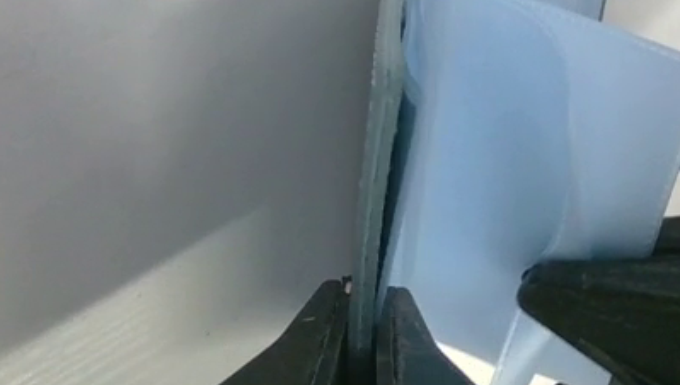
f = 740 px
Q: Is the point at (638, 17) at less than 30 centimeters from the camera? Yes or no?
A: Yes.
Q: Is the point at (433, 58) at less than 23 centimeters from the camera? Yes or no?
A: Yes.
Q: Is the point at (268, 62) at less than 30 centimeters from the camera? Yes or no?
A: Yes.
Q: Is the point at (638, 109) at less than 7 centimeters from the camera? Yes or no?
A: No.
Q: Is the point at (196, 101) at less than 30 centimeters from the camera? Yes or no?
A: Yes.
